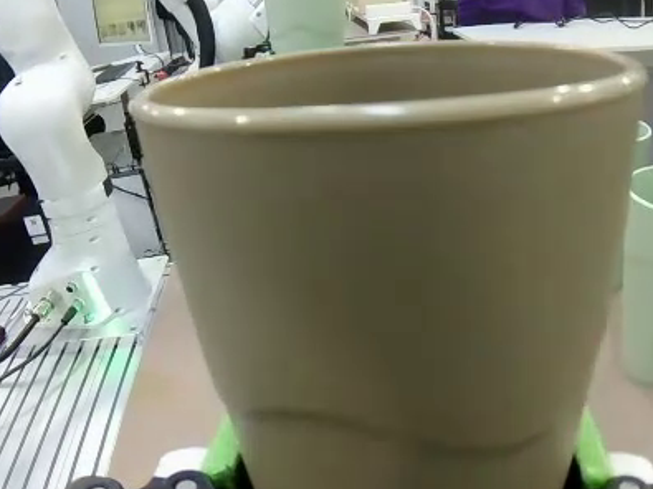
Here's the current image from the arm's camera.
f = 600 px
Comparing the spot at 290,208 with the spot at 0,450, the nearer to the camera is the spot at 290,208.
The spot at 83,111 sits 31.2 inches from the camera.
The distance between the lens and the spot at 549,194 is 2.4 inches.
